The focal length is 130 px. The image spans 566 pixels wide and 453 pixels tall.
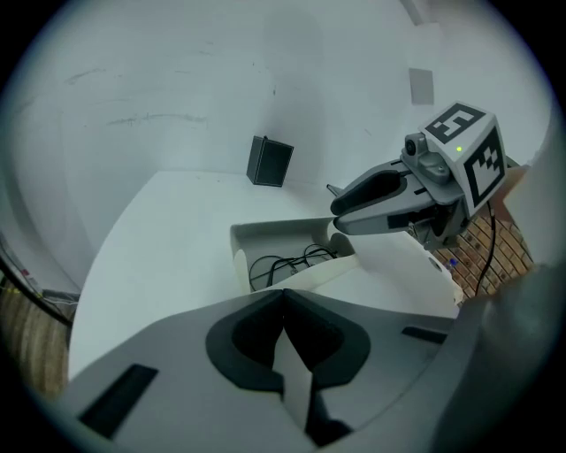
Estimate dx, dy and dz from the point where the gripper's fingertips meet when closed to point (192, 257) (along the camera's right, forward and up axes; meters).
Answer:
(-0.111, 0.022, 0.017)

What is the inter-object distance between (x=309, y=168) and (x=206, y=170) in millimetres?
360

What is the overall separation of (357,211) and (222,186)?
28.7 cm

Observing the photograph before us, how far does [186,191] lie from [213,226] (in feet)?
0.423

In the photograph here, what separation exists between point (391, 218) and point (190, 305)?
0.647 ft

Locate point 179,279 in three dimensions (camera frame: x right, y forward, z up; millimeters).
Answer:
(-104, 107, -53)

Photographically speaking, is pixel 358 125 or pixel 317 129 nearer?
pixel 317 129

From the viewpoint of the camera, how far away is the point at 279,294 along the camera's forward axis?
0.330 ft

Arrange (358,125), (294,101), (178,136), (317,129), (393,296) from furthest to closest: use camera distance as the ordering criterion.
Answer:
(358,125) > (317,129) > (294,101) > (178,136) > (393,296)

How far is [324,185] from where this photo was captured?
1.881ft

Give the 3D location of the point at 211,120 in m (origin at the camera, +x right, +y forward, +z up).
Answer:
(-0.186, 0.268, 0.272)

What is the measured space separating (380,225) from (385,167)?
0.096 metres

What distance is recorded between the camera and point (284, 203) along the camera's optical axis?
1.035 feet

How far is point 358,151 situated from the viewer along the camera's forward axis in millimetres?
542

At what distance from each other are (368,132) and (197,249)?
775 mm

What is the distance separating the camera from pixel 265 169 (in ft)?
1.092

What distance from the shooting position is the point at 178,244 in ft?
0.451

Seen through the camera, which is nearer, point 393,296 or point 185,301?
point 185,301

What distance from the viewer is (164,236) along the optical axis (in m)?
0.138

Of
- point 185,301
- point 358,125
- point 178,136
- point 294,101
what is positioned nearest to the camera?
point 185,301

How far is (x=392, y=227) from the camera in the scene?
110mm

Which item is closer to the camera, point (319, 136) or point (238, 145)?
point (238, 145)

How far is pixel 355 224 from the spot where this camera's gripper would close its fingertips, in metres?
0.087

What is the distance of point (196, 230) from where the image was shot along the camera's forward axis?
16.6 cm

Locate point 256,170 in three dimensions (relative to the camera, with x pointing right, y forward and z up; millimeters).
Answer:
(-71, 326, 143)

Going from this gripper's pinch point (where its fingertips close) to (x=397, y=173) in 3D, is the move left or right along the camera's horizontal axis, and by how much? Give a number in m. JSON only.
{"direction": "right", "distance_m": 0.129}

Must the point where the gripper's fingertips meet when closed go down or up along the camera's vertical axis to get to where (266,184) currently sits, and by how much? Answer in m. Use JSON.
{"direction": "up", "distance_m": 0.169}
